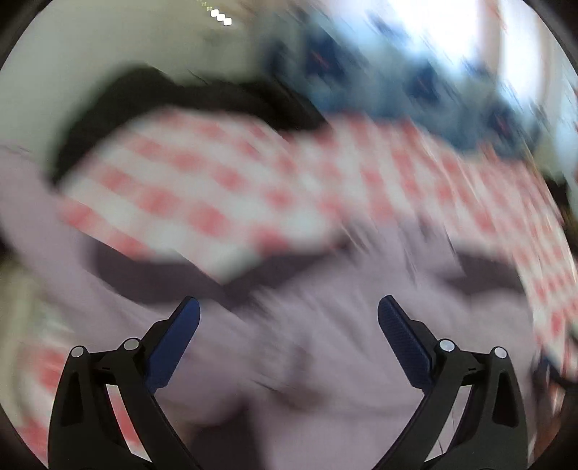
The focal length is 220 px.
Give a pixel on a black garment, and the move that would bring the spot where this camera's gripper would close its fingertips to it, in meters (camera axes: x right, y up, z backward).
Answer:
(145, 94), offset (-0.347, 0.380, -0.250)

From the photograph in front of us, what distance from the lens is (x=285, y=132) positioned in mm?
626

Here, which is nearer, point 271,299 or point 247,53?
point 271,299

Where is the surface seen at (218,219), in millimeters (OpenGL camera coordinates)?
(-118, 29, -375)

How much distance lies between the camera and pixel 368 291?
269mm

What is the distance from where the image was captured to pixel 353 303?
0.26 meters

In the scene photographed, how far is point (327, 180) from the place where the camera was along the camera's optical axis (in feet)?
1.61

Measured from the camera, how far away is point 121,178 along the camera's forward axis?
32.8 centimetres

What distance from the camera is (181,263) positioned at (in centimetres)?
26.1

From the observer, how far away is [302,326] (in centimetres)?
23.9

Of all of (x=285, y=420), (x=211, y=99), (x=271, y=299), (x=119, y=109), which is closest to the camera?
(x=285, y=420)

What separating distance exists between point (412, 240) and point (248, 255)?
0.28 metres

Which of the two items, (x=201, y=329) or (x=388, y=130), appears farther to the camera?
(x=388, y=130)

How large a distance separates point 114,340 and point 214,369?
0.438 ft

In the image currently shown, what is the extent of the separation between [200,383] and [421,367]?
206mm

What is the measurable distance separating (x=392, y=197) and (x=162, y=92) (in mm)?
620

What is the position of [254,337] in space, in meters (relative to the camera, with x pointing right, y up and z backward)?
(-0.036, -0.113, -0.229)

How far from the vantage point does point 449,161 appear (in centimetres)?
52.3
